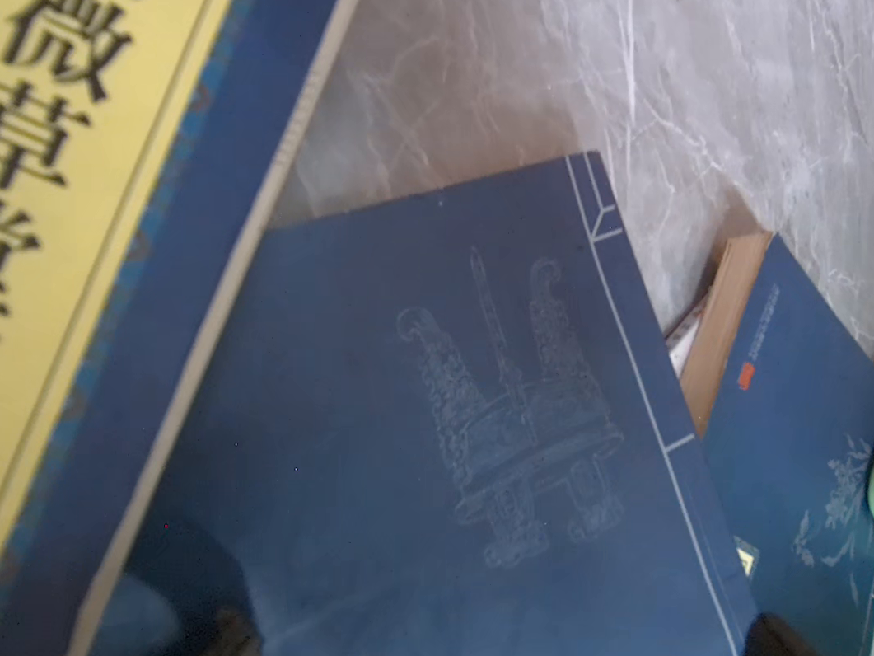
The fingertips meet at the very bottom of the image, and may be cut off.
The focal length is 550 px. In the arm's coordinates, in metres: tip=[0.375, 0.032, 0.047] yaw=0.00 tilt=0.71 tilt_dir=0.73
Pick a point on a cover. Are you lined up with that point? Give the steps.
Cover: at (440, 463)
Spot straight below the gripper: (454, 610)
Gap right in the picture ≈ -0.002 m
Gap up in the picture ≈ 0.027 m
Picture right, in the arm's axes = (cos(yaw), sin(yaw)) = (cos(0.00), sin(0.00)) = (1.000, 0.000)
Picture up, in the arm's axes = (-sin(yaw), cos(yaw)) = (0.000, 1.000)
Move = gap right * picture right + gap up * picture up = -0.002 * (1.000, 0.000) + 0.027 * (0.000, 1.000) = (-0.002, 0.027) m
New position = tip + move = (0.375, 0.032) + (-0.002, 0.027) = (0.373, 0.059) m
Distance to move = sqrt((-0.002)^2 + 0.027^2) = 0.027 m
Lined up (within 0.02 m)? 0.027 >= 0.02, so no
